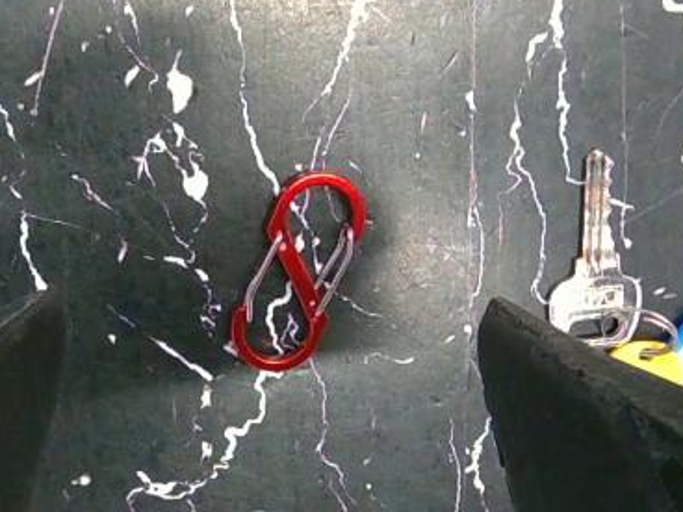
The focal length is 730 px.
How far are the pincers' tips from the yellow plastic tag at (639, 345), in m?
0.11
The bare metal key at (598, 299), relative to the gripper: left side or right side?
right
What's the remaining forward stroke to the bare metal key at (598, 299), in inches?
1
